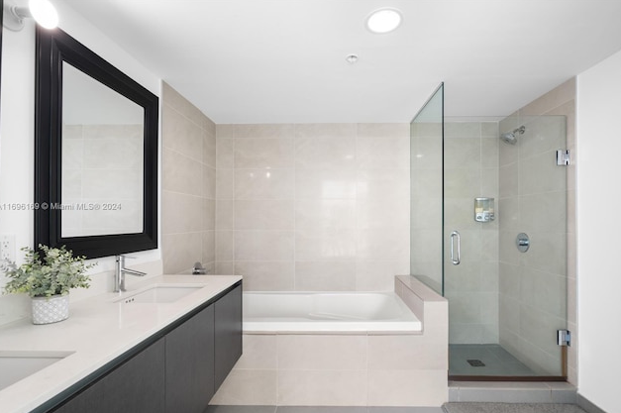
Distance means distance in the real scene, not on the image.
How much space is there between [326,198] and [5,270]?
256 cm

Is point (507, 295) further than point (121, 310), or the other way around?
point (507, 295)

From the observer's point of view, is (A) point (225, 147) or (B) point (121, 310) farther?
(A) point (225, 147)

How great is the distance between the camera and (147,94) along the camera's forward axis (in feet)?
7.22

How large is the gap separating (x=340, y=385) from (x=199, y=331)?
1.24 metres

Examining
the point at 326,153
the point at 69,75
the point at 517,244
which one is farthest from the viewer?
the point at 326,153

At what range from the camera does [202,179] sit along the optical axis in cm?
312

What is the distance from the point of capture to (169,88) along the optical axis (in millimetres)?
2534

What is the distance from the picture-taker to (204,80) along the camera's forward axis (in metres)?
2.44

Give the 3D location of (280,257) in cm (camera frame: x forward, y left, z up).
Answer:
(345, 29, -50)

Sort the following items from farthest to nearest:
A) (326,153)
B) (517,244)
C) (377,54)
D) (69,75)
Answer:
(326,153) > (517,244) > (377,54) > (69,75)

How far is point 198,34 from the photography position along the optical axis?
1.80 m

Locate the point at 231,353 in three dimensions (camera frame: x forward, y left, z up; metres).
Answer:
(2.06, 0.47, -0.87)

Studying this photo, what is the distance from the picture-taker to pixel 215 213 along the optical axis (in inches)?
137

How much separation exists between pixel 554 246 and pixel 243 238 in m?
2.62

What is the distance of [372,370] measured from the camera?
2.36 m

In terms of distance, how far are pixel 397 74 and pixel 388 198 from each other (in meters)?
1.38

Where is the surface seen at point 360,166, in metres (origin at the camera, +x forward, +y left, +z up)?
(3.44, -0.49, 0.39)

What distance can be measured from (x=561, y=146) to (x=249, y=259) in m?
2.77

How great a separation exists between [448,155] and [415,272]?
3.63ft

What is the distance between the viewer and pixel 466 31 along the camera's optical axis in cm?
177

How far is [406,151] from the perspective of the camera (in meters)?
3.46

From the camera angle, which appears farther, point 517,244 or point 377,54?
point 517,244
